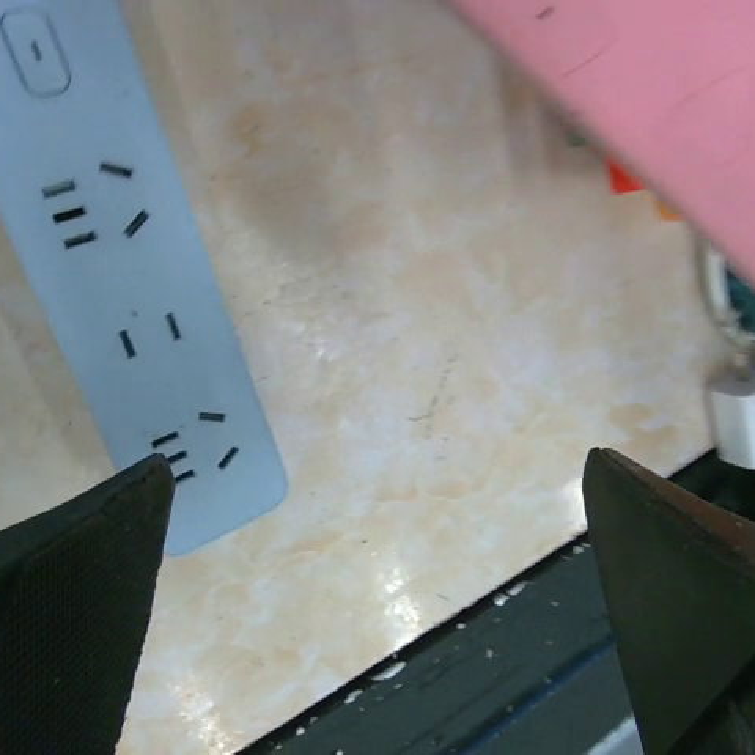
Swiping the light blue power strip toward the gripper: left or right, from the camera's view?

right

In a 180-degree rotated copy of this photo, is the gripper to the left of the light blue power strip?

yes

